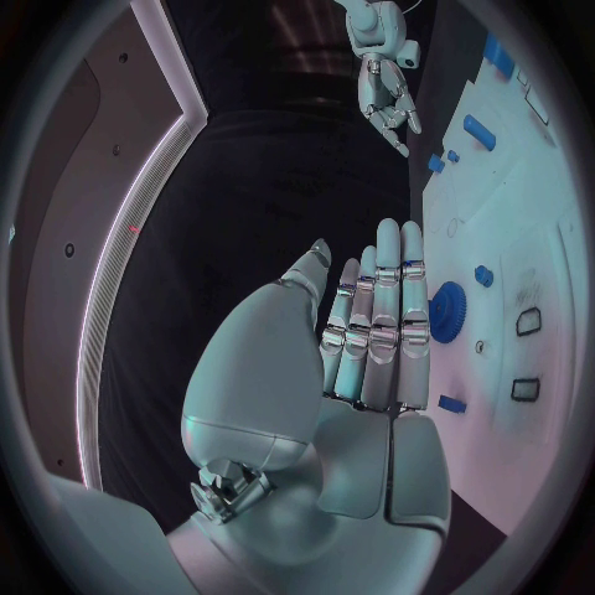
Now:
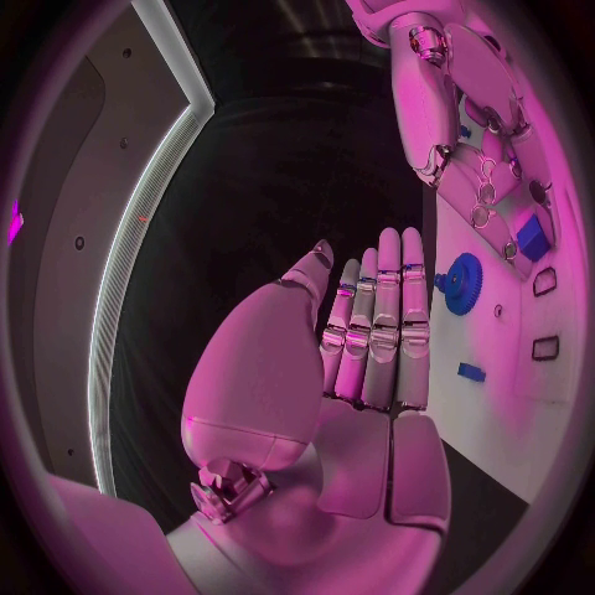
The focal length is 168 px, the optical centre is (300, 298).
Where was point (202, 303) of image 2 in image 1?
[191, 317]
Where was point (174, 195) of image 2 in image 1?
[165, 205]
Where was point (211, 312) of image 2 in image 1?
[200, 327]
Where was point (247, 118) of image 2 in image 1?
[239, 130]
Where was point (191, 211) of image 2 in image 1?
[182, 223]
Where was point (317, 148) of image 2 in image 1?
[308, 163]
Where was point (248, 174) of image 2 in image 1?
[239, 187]
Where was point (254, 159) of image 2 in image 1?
[245, 172]
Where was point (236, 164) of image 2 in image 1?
[227, 177]
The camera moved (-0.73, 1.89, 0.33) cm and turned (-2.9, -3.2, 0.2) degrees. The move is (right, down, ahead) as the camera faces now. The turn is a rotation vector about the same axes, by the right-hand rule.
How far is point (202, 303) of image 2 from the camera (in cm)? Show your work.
Match in image 1: (191, 317)
Lens distortion: too large to triangulate
Depth ≈ 69.4 cm
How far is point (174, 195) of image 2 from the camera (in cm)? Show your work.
Match in image 1: (165, 205)
Lens distortion: too large to triangulate
Depth ≈ 90.5 cm
